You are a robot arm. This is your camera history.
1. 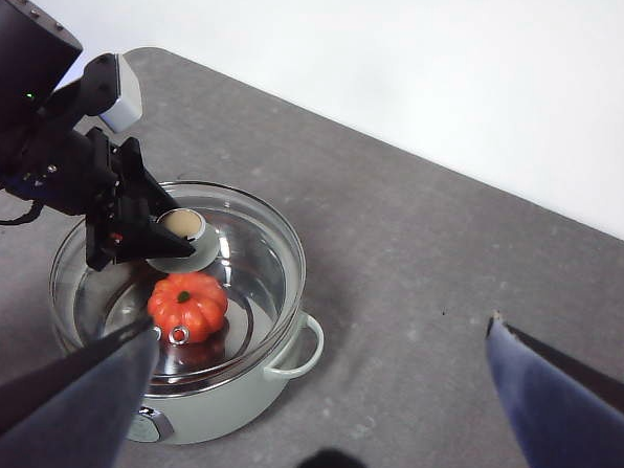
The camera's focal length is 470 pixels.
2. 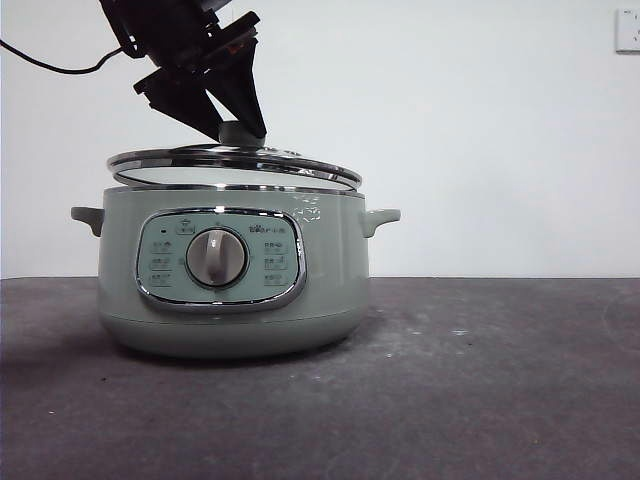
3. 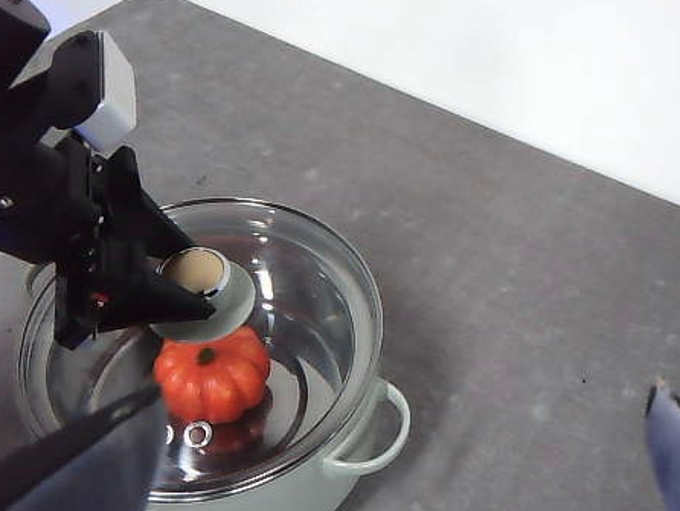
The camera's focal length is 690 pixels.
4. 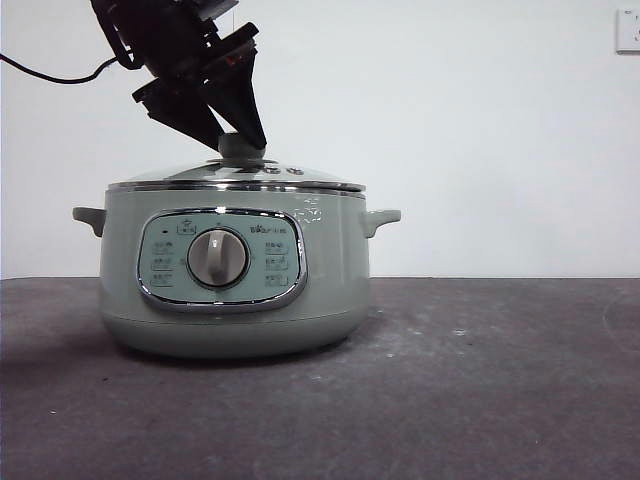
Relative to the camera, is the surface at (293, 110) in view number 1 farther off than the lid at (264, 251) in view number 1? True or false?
True
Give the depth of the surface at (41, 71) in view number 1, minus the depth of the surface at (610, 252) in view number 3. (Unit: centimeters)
-39.9 cm
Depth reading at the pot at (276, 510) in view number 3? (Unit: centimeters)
43.5 cm
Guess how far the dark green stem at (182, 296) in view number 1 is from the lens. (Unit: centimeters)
47.9 cm
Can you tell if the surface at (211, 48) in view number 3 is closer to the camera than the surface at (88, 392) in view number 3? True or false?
False
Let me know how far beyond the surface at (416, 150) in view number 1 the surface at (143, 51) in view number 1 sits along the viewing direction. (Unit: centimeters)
15.8 cm
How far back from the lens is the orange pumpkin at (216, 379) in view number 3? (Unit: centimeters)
48.9 cm
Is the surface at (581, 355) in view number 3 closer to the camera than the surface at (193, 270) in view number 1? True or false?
False
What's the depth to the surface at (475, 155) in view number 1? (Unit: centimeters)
77.7 cm
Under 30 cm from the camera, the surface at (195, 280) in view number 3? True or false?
False
